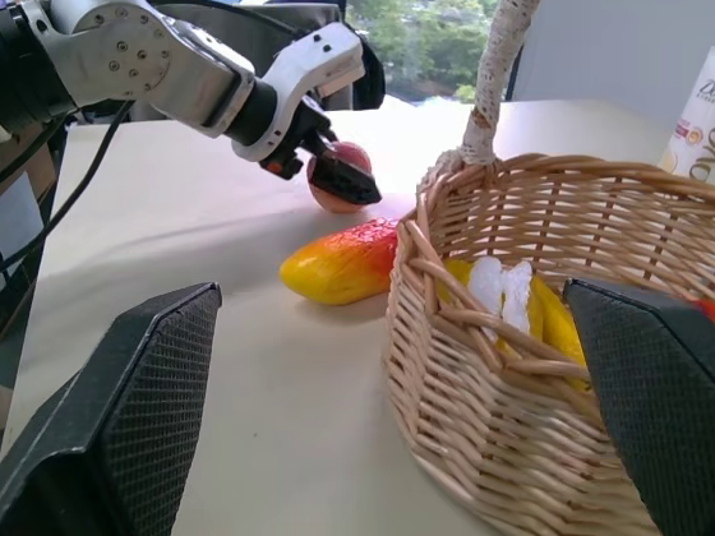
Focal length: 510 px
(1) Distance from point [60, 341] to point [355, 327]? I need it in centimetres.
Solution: My estimate is 18.2 cm.
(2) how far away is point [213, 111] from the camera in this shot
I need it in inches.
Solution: It's about 13.4 in away.
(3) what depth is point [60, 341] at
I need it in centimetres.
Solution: The camera is 30.4 cm from point [60, 341].
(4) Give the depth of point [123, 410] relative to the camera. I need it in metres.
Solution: The depth is 0.060 m.
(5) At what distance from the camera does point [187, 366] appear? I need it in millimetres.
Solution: 80 mm or so.
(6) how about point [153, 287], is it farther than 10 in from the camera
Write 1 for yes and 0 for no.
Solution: 1
